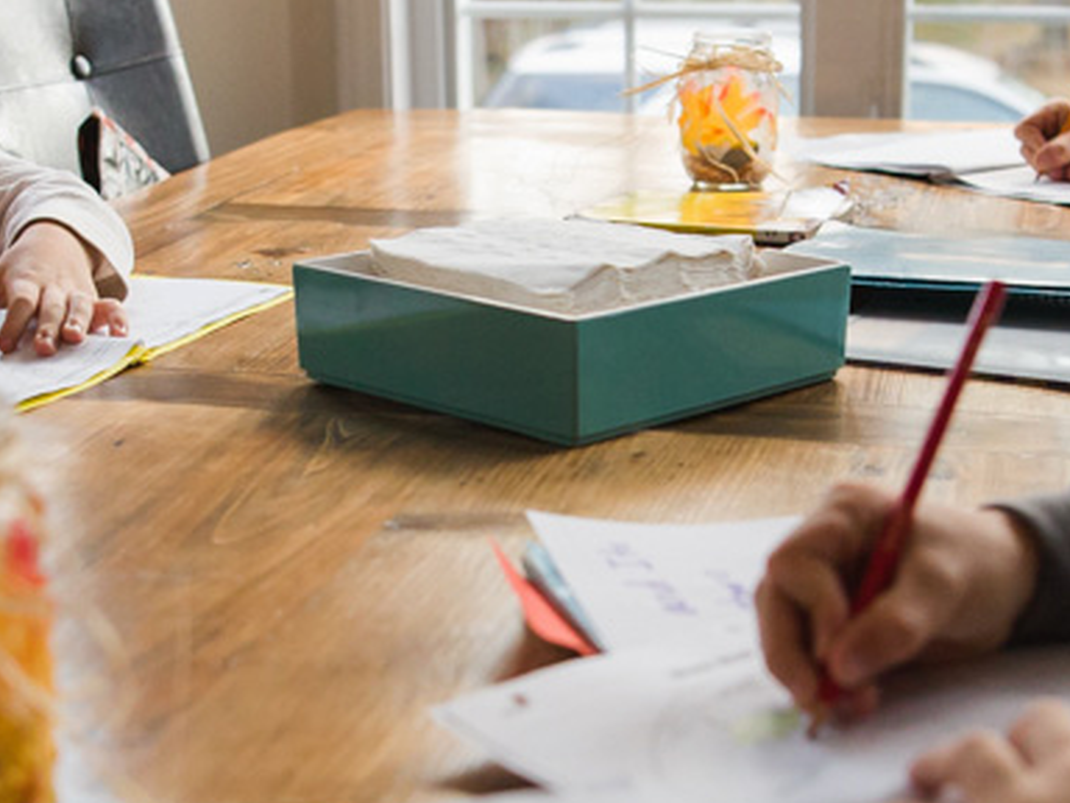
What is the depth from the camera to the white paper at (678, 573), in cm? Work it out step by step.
Edges: (527, 517), (794, 524)
Physical size parallel to the image plane ≈ 11.0 cm
Size in pixels = √((794 - 527)² + (524 - 517)²) = 267 px
Focal length ≈ 1870 px
Depth = focal length · physical size / size in pixels = 1870 · 11.0 / 267 = 77.0 cm
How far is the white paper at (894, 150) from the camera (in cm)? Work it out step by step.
Edges: (796, 160), (1019, 147)
Physical size parallel to the image plane ≈ 23.9 cm
Size in pixels = √((1019 - 796)² + (160 - 147)²) = 223 px
Depth = focal length · physical size / size in pixels = 1870 · 23.9 / 223 = 200.4 cm
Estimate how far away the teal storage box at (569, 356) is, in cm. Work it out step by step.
Edges: (295, 349), (846, 349)
Physical size parallel to the image plane ≈ 29.5 cm
Size in pixels = 846 - 295 = 551 px
Depth = focal length · physical size / size in pixels = 1870 · 29.5 / 551 = 100.1 cm
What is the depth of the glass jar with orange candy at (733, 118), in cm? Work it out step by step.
Edges: (724, 30), (724, 188)
Physical size parallel to the image plane ≈ 14.7 cm
Size in pixels = 188 - 30 = 158 px
Depth = focal length · physical size / size in pixels = 1870 · 14.7 / 158 = 174.0 cm
